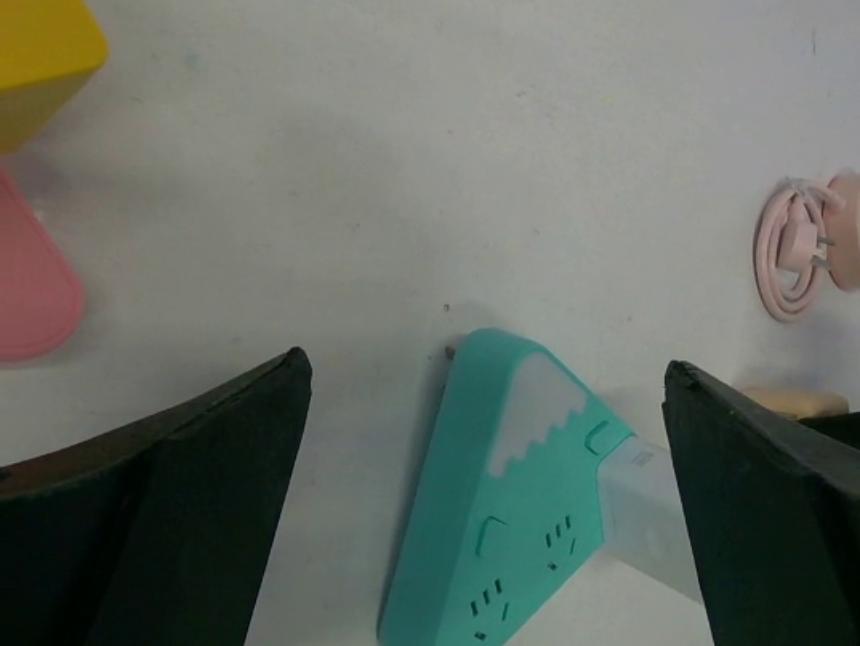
Which half of the frame is the better place to drop a tool that must not touch the yellow block at [52, 40], right or left?
=> right
To push the yellow block at [52, 40] off the farther of the photo's left and right edges, which side of it do I poke, left or right?
=> left
